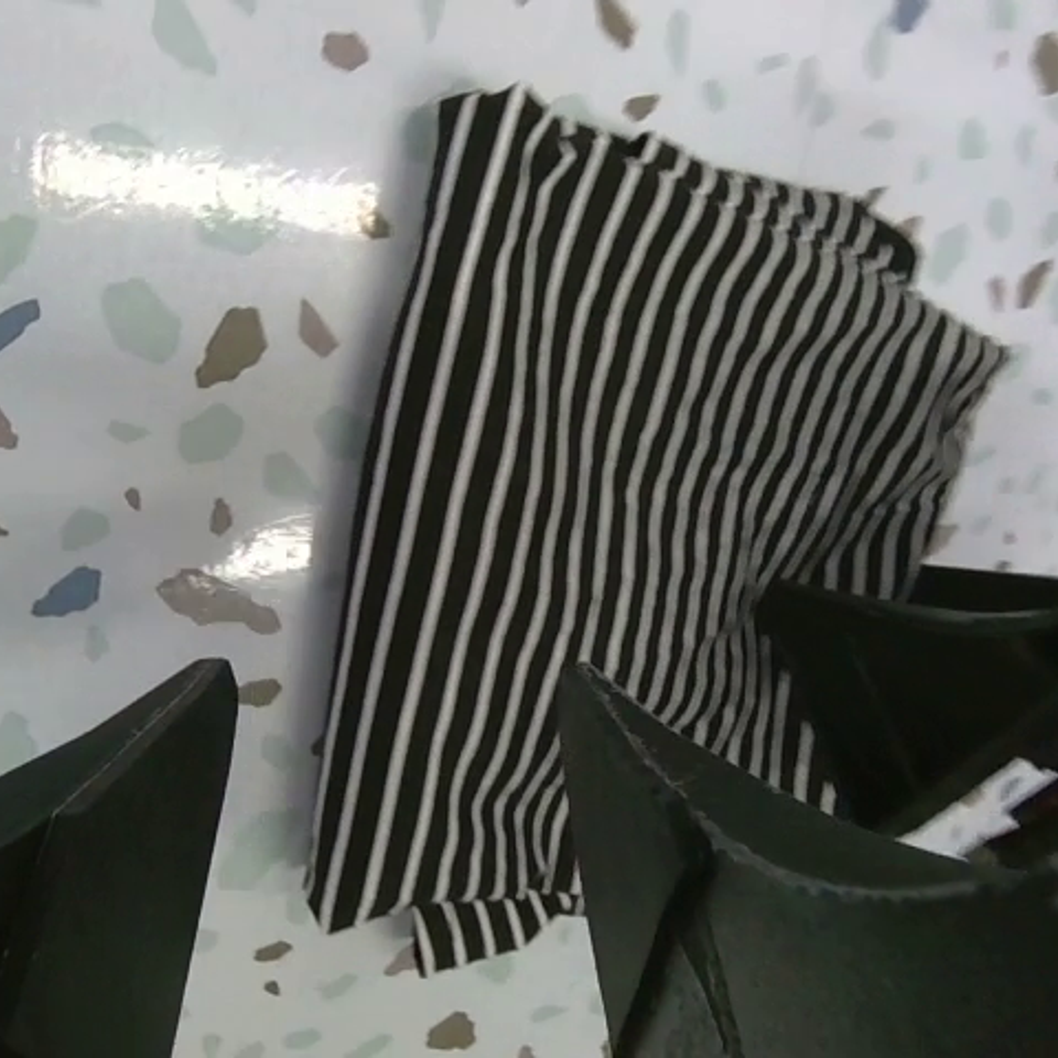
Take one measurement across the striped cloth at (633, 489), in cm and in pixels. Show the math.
Actual size ≈ 22.9 cm
Edge pixels: (474, 958), (741, 176)
Apparent size = √((741 − 474)² + (958 − 176)²) = 826 px
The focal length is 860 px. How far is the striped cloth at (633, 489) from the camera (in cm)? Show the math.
Depth = focal length × actual size / apparent size = 860 × 22.9 / 826 = 23.8 cm
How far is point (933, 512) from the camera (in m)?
0.28
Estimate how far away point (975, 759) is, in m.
0.19
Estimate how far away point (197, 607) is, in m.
0.20
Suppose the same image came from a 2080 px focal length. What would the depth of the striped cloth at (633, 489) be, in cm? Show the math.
Depth = focal length × actual size / apparent size = 2080 × 22.9 / 826 = 57.7 cm
